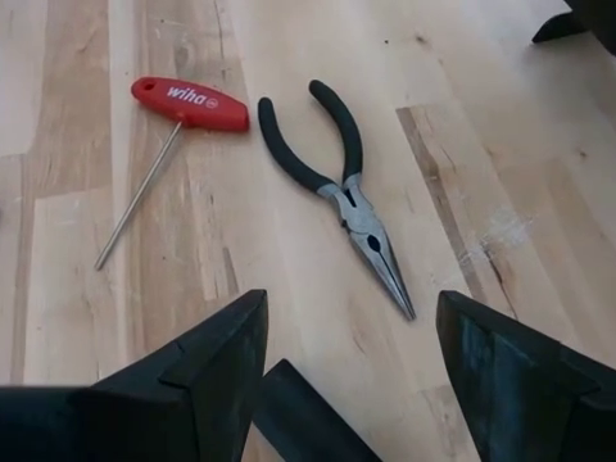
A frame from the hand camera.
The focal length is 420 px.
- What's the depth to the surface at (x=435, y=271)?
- 21.9 centimetres
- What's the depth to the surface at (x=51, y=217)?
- 23.3 centimetres
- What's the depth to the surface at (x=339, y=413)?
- 18.8 centimetres
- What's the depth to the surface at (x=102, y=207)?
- 23.6 centimetres
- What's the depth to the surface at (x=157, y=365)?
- 6.5 centimetres
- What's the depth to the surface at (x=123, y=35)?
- 29.9 centimetres
